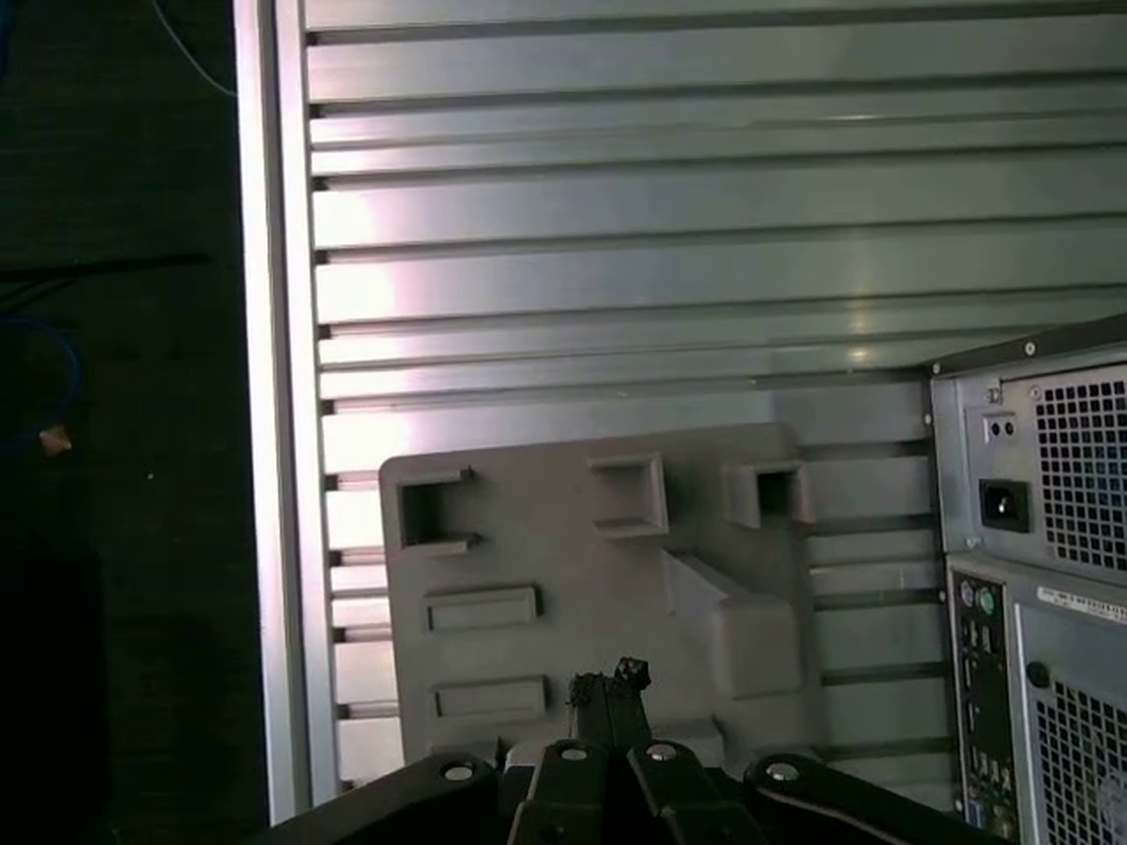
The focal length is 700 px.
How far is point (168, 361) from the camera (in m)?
1.196
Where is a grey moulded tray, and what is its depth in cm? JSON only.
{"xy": [550, 562], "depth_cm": 35.9}
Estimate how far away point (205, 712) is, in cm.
116.8
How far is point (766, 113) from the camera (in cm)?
37.6
